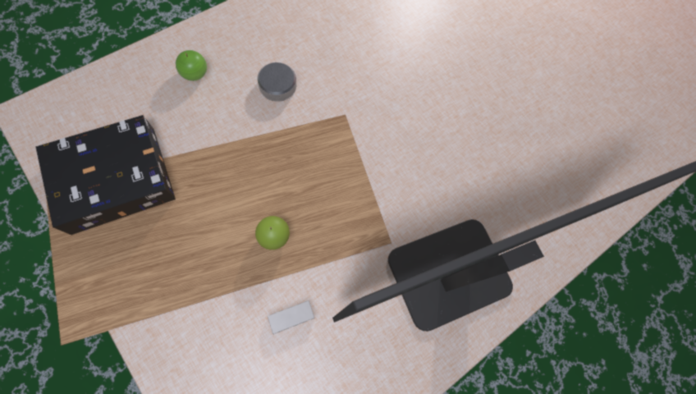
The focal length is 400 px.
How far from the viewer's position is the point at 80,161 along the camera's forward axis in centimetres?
75.5

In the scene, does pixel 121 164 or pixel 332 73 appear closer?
pixel 121 164

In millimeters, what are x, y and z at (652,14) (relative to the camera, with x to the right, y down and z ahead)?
(831, -498, 1092)

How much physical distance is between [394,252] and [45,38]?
1.712 m

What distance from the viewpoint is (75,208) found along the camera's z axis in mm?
725

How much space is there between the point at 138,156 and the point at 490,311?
2.455 ft

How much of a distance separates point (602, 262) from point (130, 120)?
1613 mm

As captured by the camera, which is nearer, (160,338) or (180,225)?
(160,338)

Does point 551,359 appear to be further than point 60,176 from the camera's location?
Yes

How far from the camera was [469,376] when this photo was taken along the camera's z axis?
4.393 ft

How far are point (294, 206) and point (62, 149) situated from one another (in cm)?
44.8

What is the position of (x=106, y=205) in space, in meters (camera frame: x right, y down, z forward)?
(-0.441, 0.016, 0.732)

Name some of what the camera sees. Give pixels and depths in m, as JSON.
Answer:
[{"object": "monitor", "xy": [464, 240], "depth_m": 0.825}, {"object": "can", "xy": [277, 81], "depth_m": 0.880}, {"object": "box", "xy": [103, 175], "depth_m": 0.750}, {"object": "block", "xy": [290, 317], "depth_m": 0.737}]

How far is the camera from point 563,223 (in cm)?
35.1

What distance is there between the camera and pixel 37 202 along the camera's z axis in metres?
1.400

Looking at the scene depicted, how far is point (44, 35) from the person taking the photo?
5.308 feet

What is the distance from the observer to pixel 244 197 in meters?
0.823

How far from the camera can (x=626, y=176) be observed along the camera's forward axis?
3.018 feet
